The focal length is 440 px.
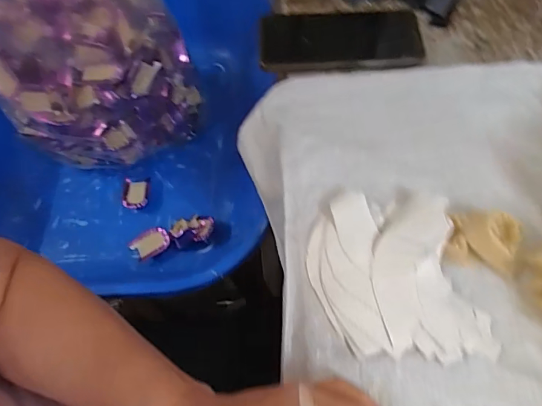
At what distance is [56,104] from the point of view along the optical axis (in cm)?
55.9

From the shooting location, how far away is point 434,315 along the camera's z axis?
0.989ft

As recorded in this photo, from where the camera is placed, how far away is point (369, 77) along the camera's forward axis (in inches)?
16.22

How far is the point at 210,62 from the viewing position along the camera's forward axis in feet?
2.660

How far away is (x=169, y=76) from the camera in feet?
1.928

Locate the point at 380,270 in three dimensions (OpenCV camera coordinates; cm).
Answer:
(8.1, 5.0, 31.9)

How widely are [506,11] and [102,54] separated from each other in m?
0.464

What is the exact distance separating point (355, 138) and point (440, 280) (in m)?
0.142

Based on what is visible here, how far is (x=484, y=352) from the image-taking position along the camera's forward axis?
0.951ft

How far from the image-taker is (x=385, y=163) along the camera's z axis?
37.5 cm

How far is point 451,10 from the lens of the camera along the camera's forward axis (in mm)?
461

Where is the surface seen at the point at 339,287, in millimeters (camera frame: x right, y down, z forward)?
(50, 62, 316)

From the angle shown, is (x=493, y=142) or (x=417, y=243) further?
(x=493, y=142)

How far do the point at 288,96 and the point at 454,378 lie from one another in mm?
276

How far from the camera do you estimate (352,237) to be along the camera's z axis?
1.087 feet

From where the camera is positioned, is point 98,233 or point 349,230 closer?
point 349,230

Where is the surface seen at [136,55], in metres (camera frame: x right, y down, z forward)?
(-0.159, -0.176, 0.527)

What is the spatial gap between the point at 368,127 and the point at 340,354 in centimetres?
19.7

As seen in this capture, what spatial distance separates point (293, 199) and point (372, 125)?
0.335 feet

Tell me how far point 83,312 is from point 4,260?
6.7cm

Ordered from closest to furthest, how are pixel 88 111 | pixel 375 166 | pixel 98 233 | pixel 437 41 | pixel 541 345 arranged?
1. pixel 541 345
2. pixel 375 166
3. pixel 437 41
4. pixel 88 111
5. pixel 98 233

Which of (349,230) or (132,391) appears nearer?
(132,391)

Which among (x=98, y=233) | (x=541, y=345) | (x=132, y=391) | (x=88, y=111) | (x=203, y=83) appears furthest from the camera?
(x=203, y=83)
